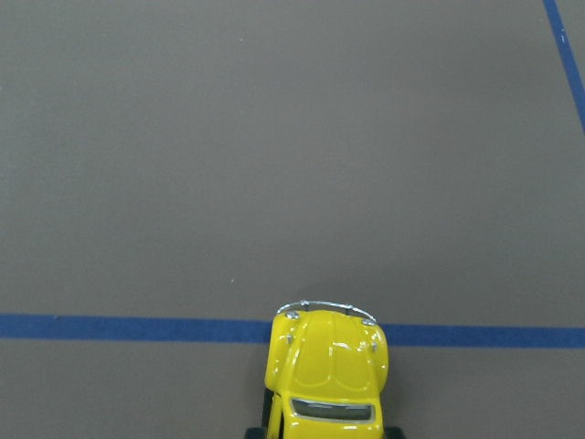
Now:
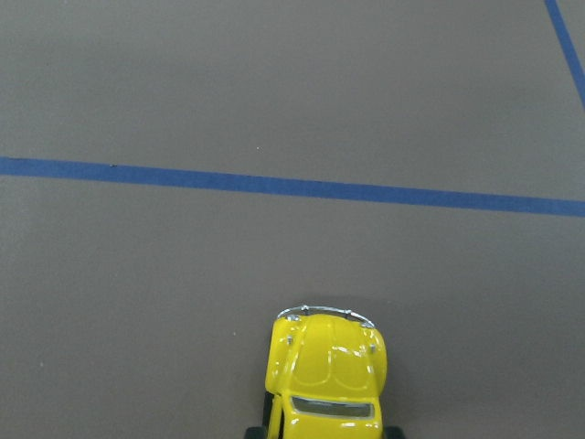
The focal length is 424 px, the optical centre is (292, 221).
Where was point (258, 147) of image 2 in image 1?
[232, 279]
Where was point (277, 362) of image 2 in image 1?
moved
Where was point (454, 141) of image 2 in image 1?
[461, 256]
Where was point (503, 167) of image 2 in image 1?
[515, 287]
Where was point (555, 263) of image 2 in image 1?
[572, 410]
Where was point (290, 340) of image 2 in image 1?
moved
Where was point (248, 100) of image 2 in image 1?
[221, 215]
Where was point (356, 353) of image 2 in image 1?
moved
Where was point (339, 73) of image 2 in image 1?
[329, 172]
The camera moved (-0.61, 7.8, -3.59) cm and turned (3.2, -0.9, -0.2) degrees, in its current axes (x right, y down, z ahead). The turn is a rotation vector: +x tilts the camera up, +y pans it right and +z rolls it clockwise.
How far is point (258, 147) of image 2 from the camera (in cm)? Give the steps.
Match in image 1: (232, 279)
Lens distortion: small
Without the rotation = (232, 279) rotated by (-3.2, 0.9, 0.2) degrees = (238, 303)
Parallax in y = 303 - 147 = 156 px
Pixels from centre = 303 - 221 = 82 px
Depth = (focal length * move down - pixels from centre * move ahead) / parallax = (424 * 7.8 - 82 * (-3.59)) / 156 = (3307.2 - (-294.38)) / 156 = 3601.58 / 156 = 23.1 cm
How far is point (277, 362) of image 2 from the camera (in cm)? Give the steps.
Match in image 1: it moved, so can't triangulate
Estimated depth ~ 15.4 cm
